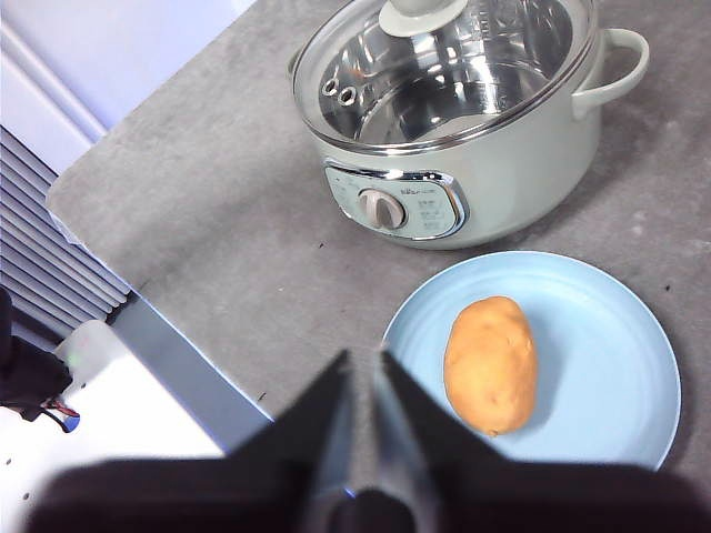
> A helper must lay a rope straight from the camera to one object. Which requires the longest rope, the smooth oval potato or the lid?
[A] the smooth oval potato
[B] the lid
[B]
> With view-space z negative in front of the camera, would the smooth oval potato or the lid have a z of smaller magnitude? Choose the smooth oval potato or the lid.
[A] the lid
[B] the smooth oval potato
[B]
> For someone standing behind the camera and facing the same way, is the knob to their left or right of the smooth oval potato?
[A] left
[B] right
[A]
> If the camera image were flipped horizontally, on which side of the smooth oval potato would the lid appear, right or left?
[A] left
[B] right
[B]
> Would a person facing the camera need to reach to their right to get the plate at (608, 399)?
[A] yes
[B] no
[B]
> Which is nearer to bumping into the bottom border of the picture: the smooth oval potato or the lid?
[A] the lid
[B] the smooth oval potato
[B]
